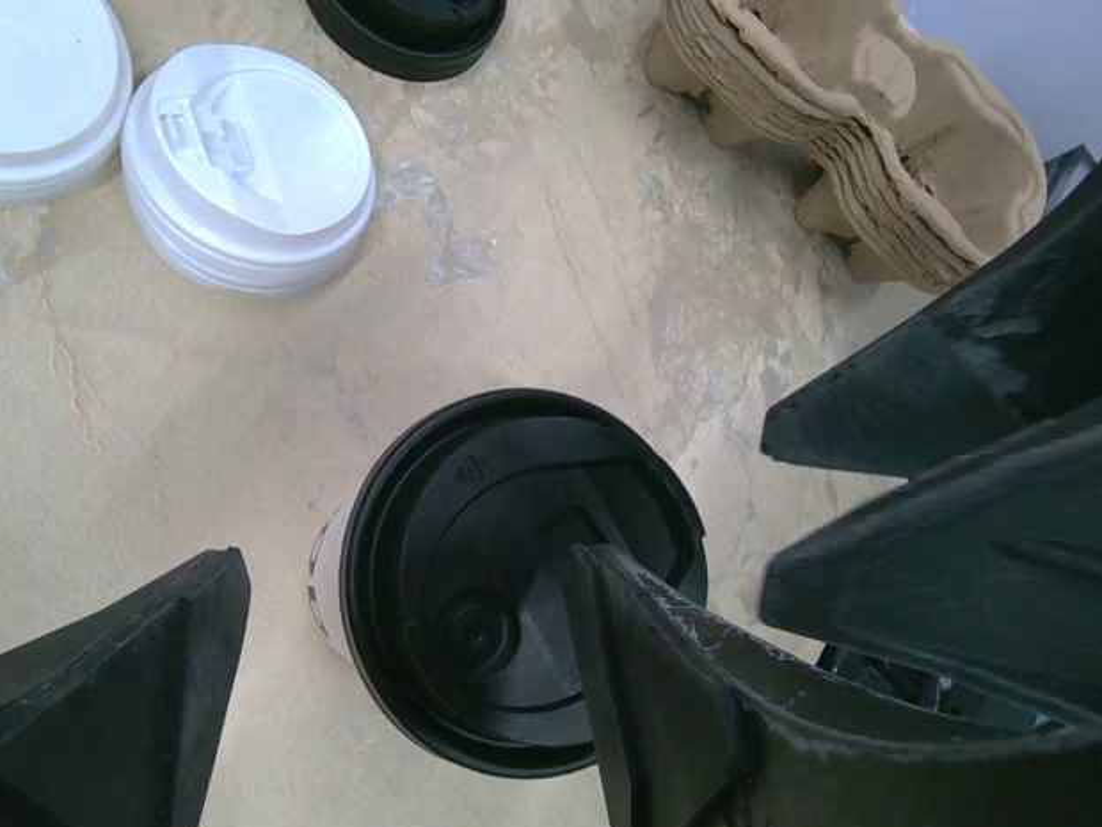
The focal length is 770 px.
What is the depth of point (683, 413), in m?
0.348
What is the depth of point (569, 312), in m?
0.333
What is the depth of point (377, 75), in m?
0.316
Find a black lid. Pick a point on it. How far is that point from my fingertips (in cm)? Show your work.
Where the fingertips would meet: at (410, 563), depth: about 14.8 cm
Black lid: at (519, 475), depth: about 16.9 cm
Ahead = object depth - fingertip depth = 16.9 - 14.8 = 2.1 cm
Right of the fingertips: about 2.3 cm
Down from the fingertips: about -1.6 cm
Total distance = sqrt(ahead^2 + right^2 + down^2) = sqrt(2.1^2 + 2.3^2 + (-1.6)^2) = 3.5 cm
